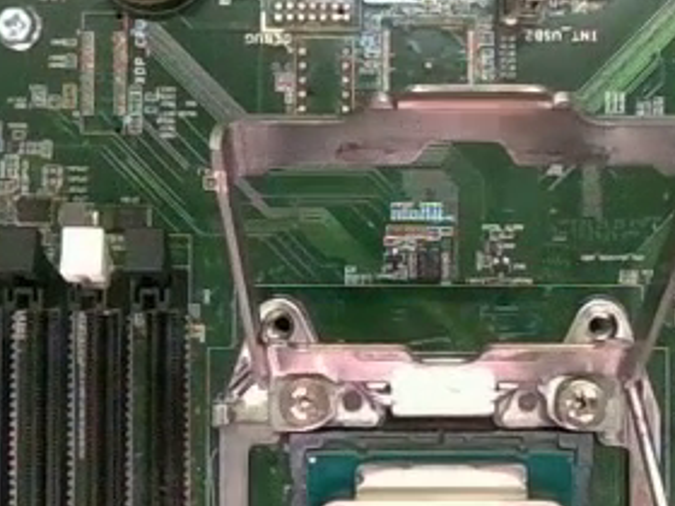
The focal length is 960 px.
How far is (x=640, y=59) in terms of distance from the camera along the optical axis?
0.542 ft

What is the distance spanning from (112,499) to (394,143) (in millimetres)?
78

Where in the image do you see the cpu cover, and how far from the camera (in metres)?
(468, 114), 0.165 metres

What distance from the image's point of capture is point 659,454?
0.163 metres

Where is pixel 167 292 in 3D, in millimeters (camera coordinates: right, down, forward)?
(-28, 7, 161)

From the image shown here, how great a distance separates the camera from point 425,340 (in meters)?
0.166

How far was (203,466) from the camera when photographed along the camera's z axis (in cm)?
16.7

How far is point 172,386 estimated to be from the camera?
0.547 feet

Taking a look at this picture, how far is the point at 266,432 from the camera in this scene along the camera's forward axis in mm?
165

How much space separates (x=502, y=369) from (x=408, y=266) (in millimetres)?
24

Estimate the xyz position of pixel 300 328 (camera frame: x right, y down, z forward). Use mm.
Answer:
(-6, 13, 167)

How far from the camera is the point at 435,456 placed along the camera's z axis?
0.527 feet

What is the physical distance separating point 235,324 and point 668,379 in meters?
0.076

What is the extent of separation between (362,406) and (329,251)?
0.089ft

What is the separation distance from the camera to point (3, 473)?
0.550ft
